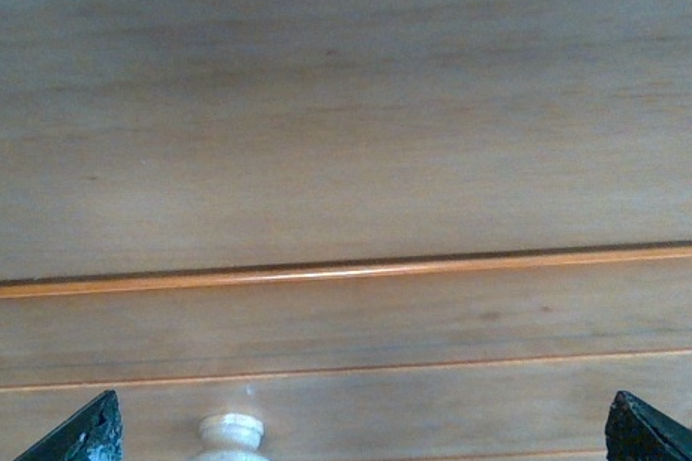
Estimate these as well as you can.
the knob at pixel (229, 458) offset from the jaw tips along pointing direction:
4 cm
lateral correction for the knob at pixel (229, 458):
left 3 cm
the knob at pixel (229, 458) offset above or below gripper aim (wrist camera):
down 5 cm
